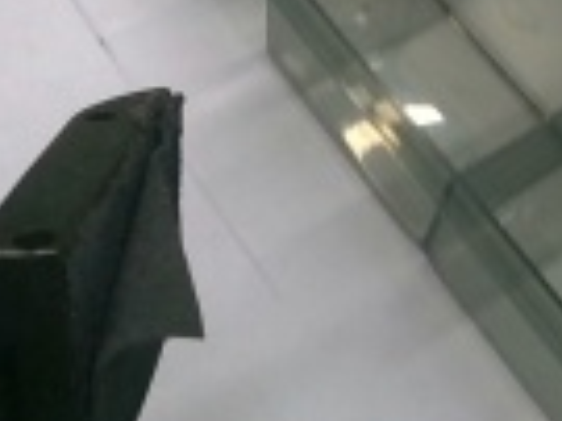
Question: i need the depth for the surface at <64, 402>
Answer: ~0.075 meters.

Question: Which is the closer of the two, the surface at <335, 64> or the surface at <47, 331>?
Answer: The surface at <47, 331>.

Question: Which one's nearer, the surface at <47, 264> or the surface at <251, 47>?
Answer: The surface at <47, 264>.

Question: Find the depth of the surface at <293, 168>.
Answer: ~0.206 meters.

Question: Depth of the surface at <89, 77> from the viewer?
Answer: ~0.212 meters.

